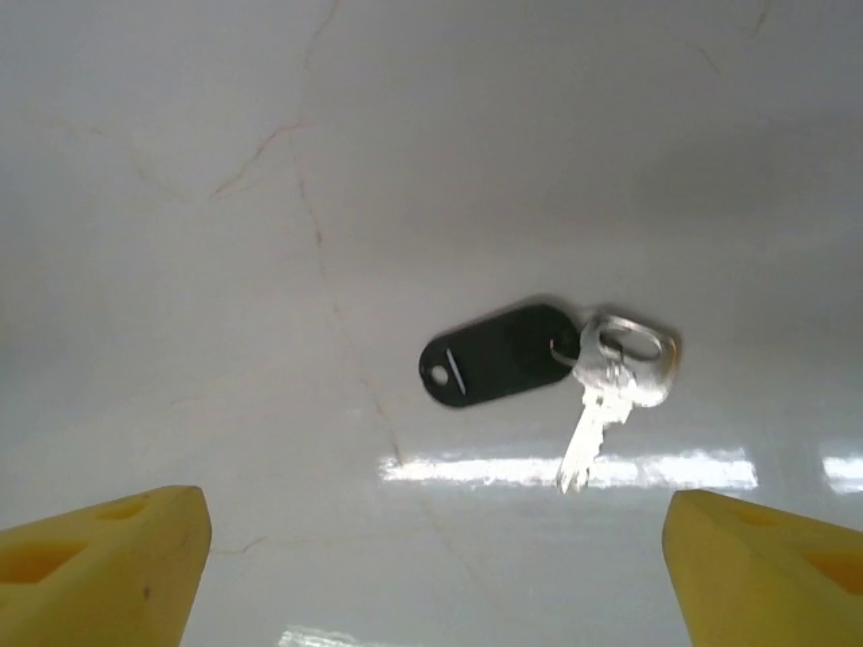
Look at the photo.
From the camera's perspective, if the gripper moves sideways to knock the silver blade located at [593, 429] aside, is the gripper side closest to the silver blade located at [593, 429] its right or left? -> right
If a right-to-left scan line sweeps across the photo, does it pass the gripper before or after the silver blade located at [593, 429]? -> after
